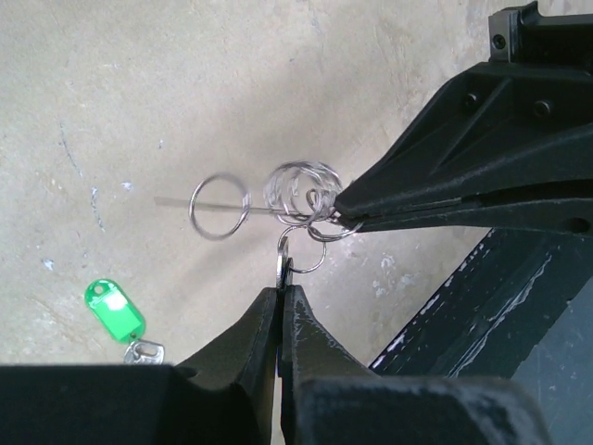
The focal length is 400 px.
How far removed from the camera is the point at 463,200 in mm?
139

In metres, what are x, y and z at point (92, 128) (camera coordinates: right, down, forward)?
(-0.136, -0.063, 0.268)

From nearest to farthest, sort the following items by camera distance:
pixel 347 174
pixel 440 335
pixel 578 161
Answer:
pixel 578 161
pixel 347 174
pixel 440 335

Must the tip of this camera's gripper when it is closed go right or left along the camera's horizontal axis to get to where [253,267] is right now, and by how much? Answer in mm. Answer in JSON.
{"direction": "left", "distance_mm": 27}

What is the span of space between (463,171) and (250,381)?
0.103 meters

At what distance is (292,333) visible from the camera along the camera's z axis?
97 millimetres

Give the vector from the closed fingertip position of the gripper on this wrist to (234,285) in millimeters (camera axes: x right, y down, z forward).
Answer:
(-41, 20, 147)

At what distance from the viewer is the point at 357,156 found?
321 mm

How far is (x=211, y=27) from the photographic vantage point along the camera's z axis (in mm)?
289

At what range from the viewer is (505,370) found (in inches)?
13.92

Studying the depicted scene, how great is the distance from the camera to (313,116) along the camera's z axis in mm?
311

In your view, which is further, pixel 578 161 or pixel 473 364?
pixel 473 364

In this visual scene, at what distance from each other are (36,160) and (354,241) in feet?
0.756

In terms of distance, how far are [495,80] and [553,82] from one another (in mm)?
22

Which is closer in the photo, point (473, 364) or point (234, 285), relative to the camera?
point (234, 285)

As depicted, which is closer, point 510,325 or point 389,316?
point 389,316

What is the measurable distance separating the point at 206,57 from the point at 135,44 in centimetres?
4.7

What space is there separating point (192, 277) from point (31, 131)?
0.140 metres

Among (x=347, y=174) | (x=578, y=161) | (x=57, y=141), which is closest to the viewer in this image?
(x=578, y=161)

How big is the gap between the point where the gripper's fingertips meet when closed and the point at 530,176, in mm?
92

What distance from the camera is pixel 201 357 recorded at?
8.3 centimetres

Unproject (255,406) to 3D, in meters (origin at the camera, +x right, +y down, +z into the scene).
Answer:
(-0.006, 0.029, 0.062)

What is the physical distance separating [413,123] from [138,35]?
21.2cm

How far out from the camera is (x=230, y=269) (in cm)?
29.4

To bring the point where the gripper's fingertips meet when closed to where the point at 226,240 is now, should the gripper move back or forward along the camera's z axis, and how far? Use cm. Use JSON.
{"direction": "forward", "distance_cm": 14.5}

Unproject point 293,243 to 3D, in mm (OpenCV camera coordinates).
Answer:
(-2, 16, 307)

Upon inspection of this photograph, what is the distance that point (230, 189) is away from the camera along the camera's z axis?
29.3 cm
